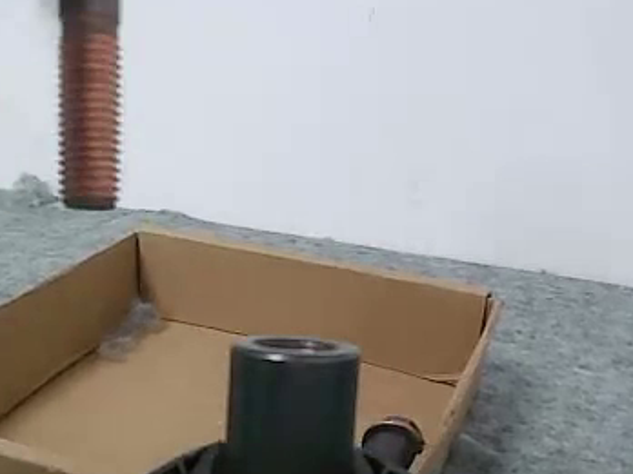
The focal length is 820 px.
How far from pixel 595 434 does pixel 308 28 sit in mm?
264

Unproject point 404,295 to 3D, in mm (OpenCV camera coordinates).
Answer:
(33, 22, 307)

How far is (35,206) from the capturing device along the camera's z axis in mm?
526

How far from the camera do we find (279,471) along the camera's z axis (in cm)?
10.9

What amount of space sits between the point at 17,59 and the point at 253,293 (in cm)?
28.5

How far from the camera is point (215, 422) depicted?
28.2 cm

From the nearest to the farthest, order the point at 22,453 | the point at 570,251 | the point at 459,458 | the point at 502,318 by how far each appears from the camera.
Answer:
the point at 22,453
the point at 459,458
the point at 502,318
the point at 570,251

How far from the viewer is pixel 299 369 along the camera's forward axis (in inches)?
4.24

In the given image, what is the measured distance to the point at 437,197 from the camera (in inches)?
17.40

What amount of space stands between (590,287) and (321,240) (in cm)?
15.1

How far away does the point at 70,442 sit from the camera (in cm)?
27.0

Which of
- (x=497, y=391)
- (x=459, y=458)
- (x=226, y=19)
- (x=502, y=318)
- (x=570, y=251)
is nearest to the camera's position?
(x=459, y=458)

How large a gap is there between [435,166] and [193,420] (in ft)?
0.699

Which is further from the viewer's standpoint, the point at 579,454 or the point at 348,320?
the point at 348,320

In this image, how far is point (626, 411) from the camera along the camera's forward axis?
29.6 cm

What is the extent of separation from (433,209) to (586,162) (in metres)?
0.083

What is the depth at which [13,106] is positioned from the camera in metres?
0.538

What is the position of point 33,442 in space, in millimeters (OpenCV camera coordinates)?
(-93, 68, 269)

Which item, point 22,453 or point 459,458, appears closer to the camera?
point 22,453

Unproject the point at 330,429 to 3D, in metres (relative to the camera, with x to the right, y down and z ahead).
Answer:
(0.002, 0.027, 0.112)

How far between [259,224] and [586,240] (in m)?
0.188

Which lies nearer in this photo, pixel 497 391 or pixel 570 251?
pixel 497 391

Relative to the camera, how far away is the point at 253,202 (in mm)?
488
